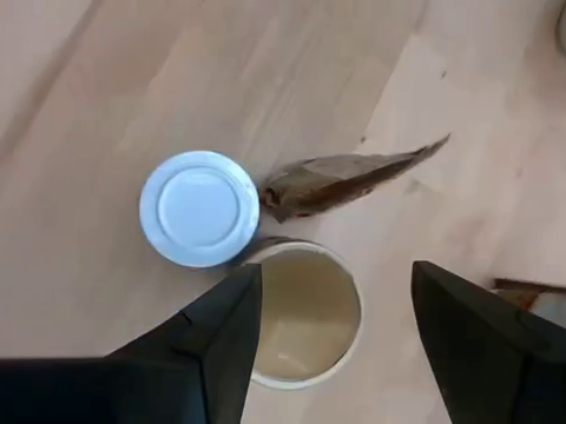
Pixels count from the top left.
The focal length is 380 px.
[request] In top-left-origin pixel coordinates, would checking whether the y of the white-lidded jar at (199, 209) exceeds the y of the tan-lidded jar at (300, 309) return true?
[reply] No.
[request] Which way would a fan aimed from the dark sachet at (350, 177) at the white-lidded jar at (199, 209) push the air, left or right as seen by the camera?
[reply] Left.
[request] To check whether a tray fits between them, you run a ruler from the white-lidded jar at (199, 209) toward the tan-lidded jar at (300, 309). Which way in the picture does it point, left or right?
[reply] Right.
